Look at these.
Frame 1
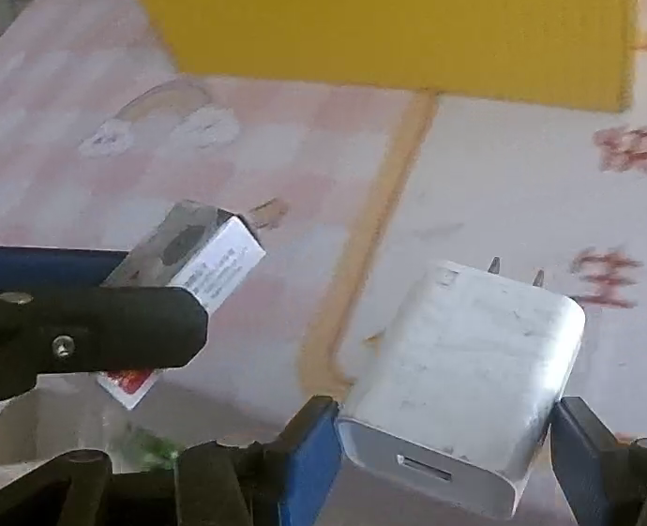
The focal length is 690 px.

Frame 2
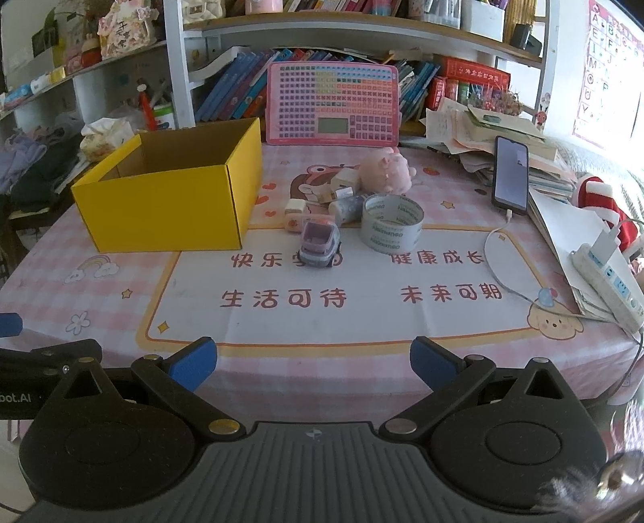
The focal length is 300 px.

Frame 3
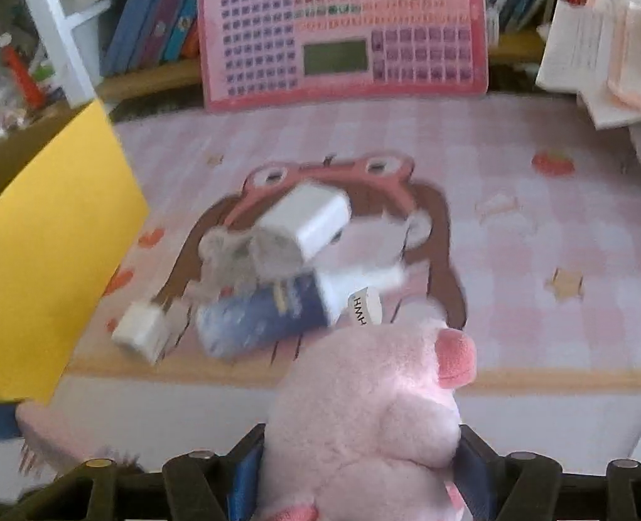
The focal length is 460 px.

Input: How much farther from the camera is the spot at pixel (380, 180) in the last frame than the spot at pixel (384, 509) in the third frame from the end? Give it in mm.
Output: 144 mm
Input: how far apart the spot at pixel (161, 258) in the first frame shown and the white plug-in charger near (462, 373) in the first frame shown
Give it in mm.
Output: about 86 mm
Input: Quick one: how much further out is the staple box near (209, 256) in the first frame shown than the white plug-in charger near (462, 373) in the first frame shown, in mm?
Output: about 38 mm
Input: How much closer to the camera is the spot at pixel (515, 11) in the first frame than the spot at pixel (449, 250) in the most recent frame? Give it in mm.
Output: 43 mm
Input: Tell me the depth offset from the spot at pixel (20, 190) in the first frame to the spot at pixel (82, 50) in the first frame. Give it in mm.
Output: about 63 mm
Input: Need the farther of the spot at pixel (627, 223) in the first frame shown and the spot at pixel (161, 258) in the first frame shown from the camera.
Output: the spot at pixel (627, 223) in the first frame shown
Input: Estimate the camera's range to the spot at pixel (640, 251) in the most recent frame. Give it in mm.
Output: about 268 mm
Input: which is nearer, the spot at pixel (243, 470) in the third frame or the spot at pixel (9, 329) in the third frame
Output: the spot at pixel (243, 470) in the third frame
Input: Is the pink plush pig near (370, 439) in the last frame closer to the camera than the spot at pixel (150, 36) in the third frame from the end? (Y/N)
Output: Y
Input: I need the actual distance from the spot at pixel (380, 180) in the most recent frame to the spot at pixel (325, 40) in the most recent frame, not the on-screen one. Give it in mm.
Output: about 206 mm
